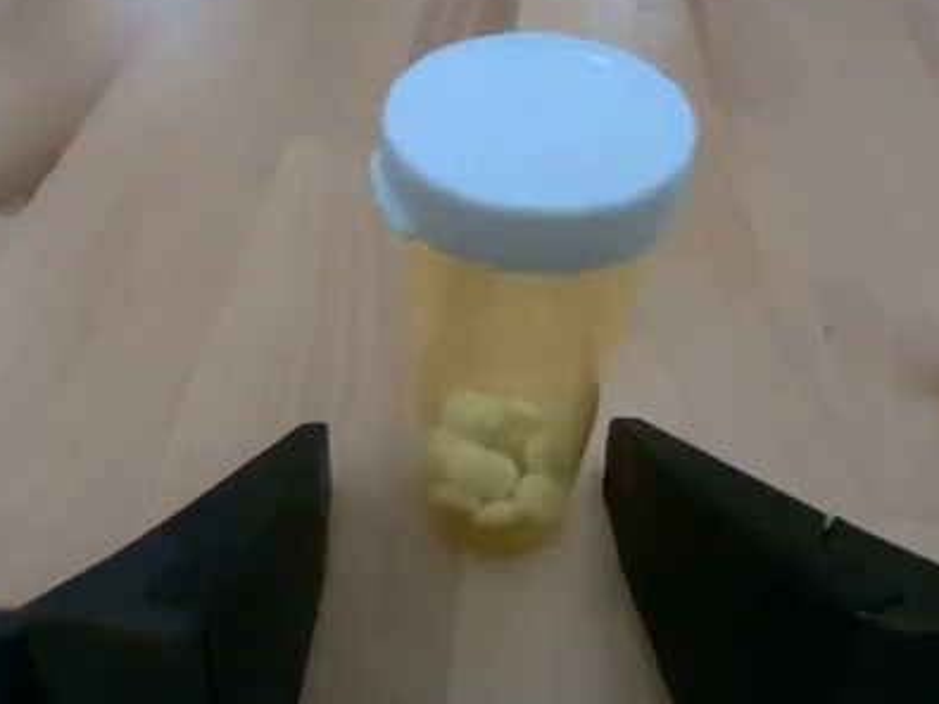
- Which way is the medicine bottle at (533, 296) from the hand, and how far along each of the hand's axes (millimeters)?
= right: 1, up: 36, back: 37
